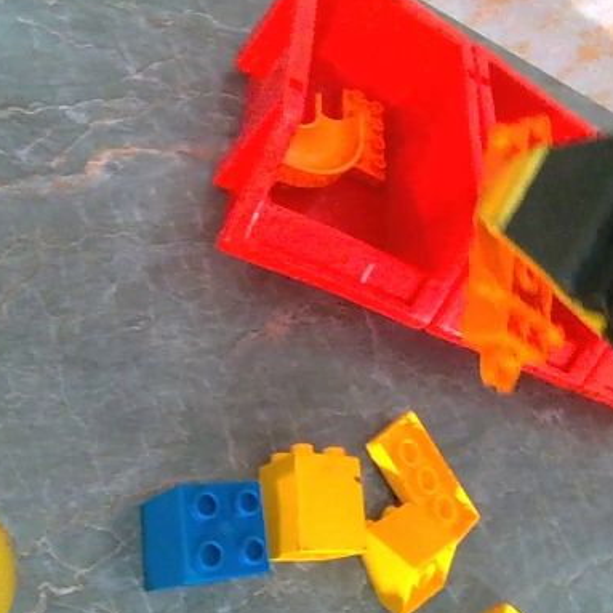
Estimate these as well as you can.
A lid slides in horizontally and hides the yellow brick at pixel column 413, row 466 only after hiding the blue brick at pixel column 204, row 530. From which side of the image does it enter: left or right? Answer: left
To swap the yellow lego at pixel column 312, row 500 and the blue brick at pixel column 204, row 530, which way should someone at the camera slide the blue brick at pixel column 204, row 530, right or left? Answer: right
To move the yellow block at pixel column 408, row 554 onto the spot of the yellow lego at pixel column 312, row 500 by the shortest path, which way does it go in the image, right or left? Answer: left
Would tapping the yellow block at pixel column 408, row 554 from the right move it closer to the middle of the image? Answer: yes
